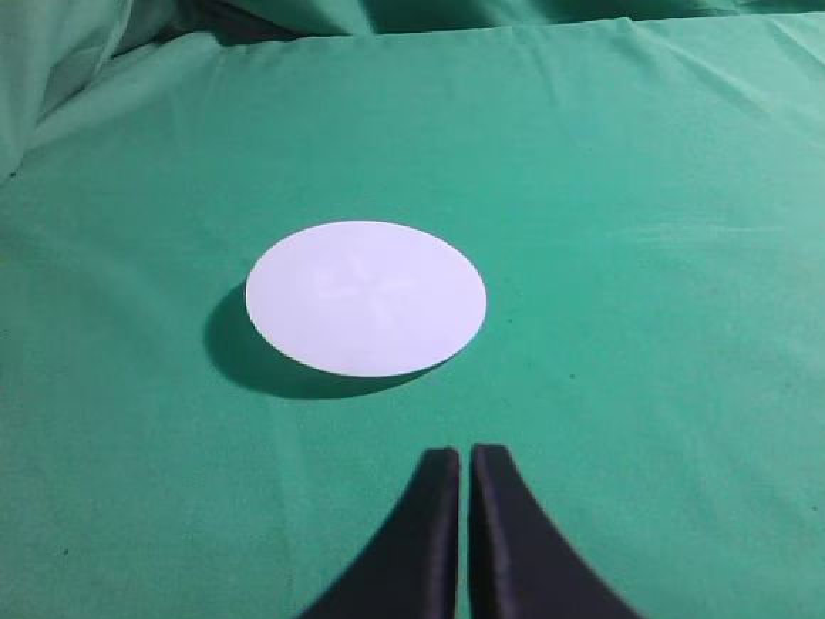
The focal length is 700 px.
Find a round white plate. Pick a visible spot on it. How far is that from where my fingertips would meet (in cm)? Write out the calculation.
Where the fingertips would meet: pixel (468, 499), depth ~ 12.0 cm
Round white plate: pixel (366, 298), depth ~ 34.4 cm
Forward = object depth - fingertip depth = 34.4 - 12.0 = 22.4 cm
Right of the fingertips ~ -4.6 cm
Down from the fingertips ~ -4.0 cm
Distance = sqrt(forward**2 + right**2 + down**2) = sqrt(22.4**2 + (-4.6)**2 + (-4.0)**2) = 23.2 cm
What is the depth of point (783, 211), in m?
0.410
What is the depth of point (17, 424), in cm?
29.4
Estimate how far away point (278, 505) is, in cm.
26.2
